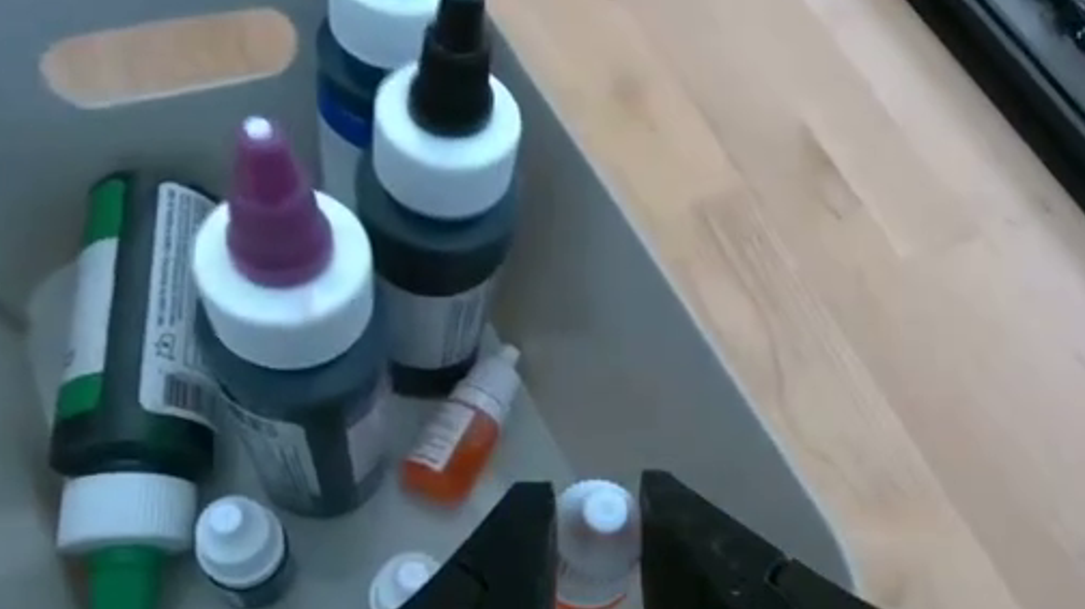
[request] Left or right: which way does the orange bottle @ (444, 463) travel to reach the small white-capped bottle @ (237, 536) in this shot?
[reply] left
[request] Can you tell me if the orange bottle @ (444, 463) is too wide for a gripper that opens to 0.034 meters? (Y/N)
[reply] N
